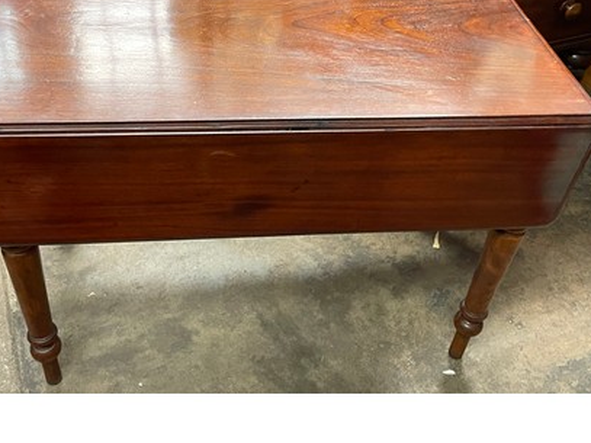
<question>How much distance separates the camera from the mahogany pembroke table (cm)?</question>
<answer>Looks like 172cm.</answer>
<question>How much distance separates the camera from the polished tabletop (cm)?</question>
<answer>Looks like 187cm.</answer>
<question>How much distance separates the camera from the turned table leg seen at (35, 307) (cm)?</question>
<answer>Looks like 195cm.</answer>
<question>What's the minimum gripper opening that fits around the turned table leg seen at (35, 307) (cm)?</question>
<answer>That'd be about 5cm.</answer>
